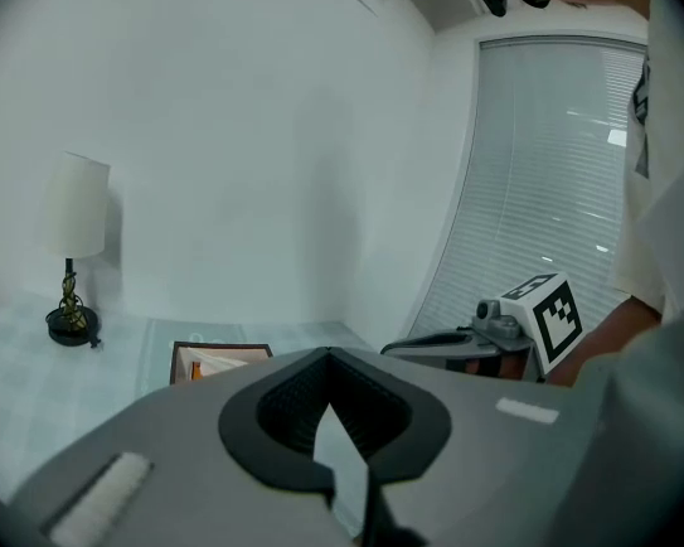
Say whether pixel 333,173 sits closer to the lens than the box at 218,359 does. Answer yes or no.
No
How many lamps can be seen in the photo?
There is one lamp.
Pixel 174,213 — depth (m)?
0.364 meters
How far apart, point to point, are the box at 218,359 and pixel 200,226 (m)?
0.343 meters
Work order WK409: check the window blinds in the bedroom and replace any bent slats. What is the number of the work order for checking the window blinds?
The work order number is WK409.
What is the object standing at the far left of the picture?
It is a table lamp with a white shade.
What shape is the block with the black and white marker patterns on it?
It is shaped like a cube.
